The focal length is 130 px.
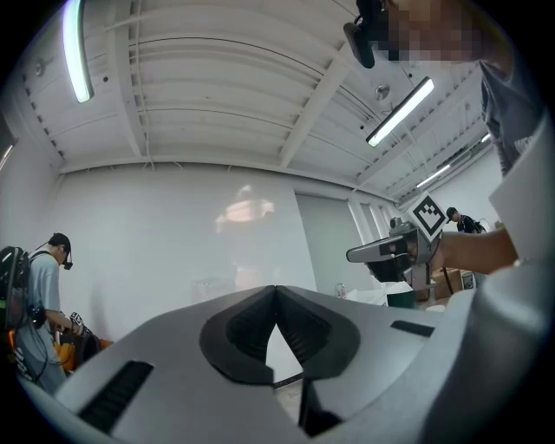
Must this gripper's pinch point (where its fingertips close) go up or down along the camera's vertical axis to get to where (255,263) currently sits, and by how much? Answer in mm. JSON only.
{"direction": "down", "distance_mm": 353}

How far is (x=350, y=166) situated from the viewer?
212.2cm

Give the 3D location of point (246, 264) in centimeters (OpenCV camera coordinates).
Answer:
(-27.7, 41.4, 121.1)

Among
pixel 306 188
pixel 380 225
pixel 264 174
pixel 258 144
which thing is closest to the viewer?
pixel 258 144

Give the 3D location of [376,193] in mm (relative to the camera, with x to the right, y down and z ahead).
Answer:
(2632, -736, 2865)

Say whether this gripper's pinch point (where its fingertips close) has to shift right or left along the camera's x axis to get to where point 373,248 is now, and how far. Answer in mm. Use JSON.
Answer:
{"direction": "right", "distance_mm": 169}

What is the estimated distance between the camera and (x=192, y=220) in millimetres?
1176

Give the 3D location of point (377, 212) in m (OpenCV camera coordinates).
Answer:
(2.660, -0.262, 2.896)

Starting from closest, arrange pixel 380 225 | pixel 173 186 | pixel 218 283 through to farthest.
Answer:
1. pixel 218 283
2. pixel 173 186
3. pixel 380 225

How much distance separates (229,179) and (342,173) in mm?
2050

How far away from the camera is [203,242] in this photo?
114.2 centimetres

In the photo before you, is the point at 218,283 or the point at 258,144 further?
the point at 258,144

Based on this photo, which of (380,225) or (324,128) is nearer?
(324,128)

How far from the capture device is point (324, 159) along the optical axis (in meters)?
1.916

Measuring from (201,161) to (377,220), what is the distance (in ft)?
12.711

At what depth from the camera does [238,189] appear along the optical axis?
152.6cm

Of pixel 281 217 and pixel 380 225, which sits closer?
pixel 281 217

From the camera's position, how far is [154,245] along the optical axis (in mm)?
941

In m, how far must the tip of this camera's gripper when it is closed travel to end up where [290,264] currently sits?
1.341

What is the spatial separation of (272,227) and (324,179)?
134.8 centimetres

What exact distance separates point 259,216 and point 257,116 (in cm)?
110.2

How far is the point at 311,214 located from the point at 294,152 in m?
0.980

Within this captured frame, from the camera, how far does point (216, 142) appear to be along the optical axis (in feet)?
4.407

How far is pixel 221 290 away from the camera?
80.3 cm

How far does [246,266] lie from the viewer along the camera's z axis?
47.43 inches

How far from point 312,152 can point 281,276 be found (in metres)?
1.714

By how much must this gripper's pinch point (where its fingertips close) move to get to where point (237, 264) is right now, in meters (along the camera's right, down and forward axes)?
(-0.369, 0.353, 1.066)
